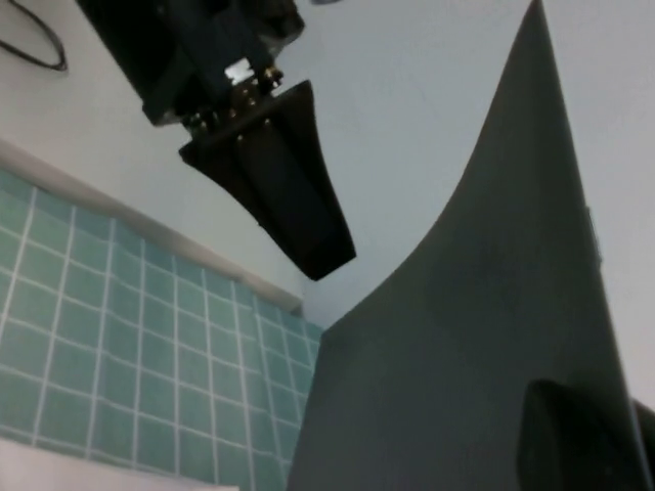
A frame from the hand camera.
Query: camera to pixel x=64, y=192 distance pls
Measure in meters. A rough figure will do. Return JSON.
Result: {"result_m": 0.66}
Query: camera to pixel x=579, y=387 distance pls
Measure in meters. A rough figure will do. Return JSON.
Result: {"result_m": 0.11}
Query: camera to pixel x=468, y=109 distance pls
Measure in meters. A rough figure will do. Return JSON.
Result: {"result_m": 0.79}
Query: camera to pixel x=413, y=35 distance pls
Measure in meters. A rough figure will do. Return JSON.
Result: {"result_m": 0.77}
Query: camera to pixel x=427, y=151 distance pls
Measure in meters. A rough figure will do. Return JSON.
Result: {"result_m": 0.81}
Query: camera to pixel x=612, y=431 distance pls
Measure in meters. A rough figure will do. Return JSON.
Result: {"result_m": 0.09}
